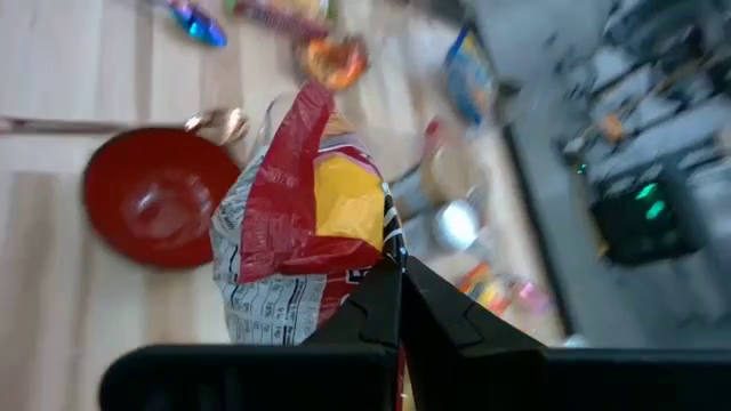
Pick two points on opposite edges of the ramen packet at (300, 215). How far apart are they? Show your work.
True size ≈ 6.5 cm
Opposite edges: (213, 277), (373, 163)
Apparent size = sqrt((373 - 213)^2 + (277 - 163)^2) = 196 px
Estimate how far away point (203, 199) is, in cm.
31.3
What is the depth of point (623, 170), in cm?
286.1
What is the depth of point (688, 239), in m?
2.361
